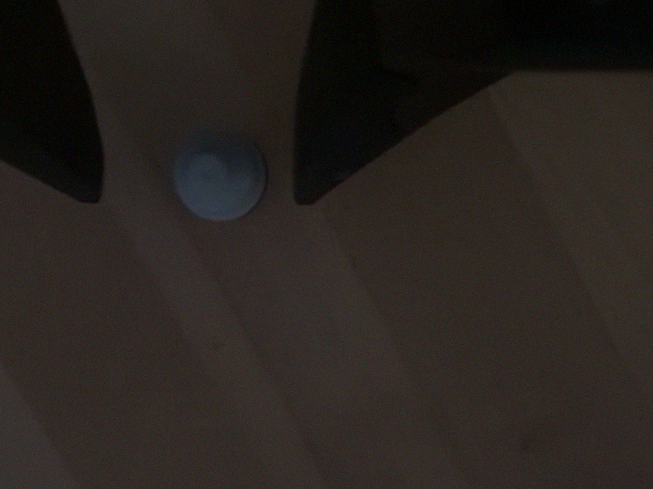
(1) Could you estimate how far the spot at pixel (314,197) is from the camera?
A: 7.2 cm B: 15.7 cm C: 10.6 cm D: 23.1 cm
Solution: C
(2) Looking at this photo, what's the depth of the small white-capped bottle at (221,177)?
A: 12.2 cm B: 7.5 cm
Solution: A
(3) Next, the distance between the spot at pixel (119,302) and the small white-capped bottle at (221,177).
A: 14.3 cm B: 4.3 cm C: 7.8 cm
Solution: B
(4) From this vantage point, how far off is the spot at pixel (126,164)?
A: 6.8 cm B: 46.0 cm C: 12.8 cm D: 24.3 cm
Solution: C
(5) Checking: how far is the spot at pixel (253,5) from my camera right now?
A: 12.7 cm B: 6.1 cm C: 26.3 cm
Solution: A
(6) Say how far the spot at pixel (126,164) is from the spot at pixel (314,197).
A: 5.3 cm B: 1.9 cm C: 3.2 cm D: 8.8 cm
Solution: A
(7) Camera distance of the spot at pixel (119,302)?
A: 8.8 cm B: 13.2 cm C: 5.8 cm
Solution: B
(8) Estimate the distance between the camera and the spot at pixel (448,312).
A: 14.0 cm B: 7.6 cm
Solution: A
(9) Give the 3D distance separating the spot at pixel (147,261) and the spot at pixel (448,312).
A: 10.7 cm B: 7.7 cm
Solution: B
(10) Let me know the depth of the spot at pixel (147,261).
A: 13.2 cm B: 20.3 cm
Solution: A
